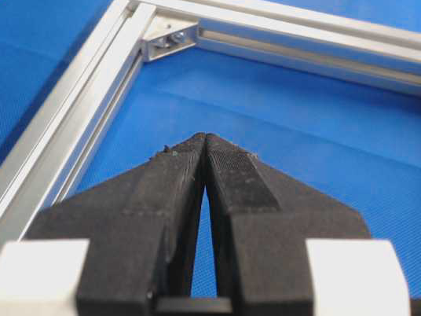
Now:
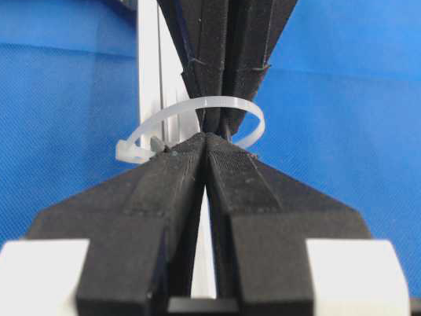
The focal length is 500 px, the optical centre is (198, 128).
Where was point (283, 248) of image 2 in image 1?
on the gripper
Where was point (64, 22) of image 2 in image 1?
out of view
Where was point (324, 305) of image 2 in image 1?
on the gripper
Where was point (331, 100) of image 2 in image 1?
out of view
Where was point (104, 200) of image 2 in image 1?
on the gripper
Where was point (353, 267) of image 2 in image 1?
on the gripper
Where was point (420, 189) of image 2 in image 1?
out of view
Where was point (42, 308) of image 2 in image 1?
on the gripper
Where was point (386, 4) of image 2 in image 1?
out of view
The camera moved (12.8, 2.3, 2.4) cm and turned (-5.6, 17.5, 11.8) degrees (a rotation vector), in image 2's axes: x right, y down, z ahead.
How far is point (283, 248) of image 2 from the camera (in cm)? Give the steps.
In image 1: it moves with the camera, so can't triangulate
Depth by eye ~ 6.8 cm
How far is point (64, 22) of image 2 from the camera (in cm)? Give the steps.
In image 1: out of view, so can't triangulate
Depth by eye ~ 31.2 cm
